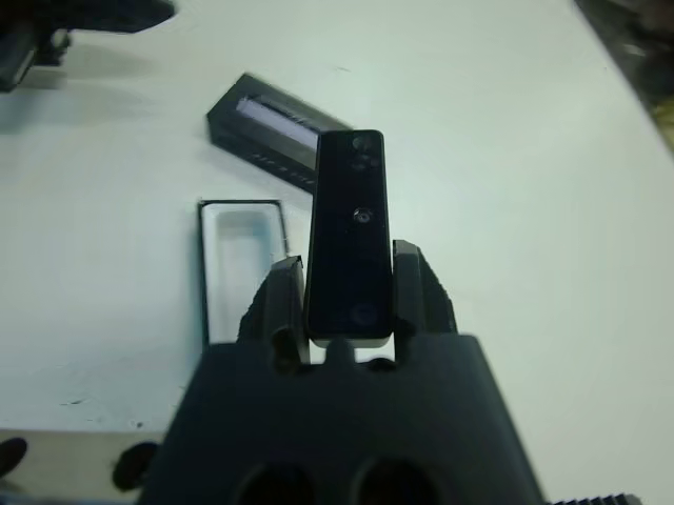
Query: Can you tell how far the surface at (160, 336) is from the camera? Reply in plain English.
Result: The surface at (160, 336) appears at a camera distance of 6.7 inches.
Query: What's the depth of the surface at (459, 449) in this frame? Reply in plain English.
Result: Along the camera's viewing axis, the surface at (459, 449) is 1.8 inches out.
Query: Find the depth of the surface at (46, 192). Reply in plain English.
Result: The distance between the camera and the surface at (46, 192) comes out to 7.0 inches.
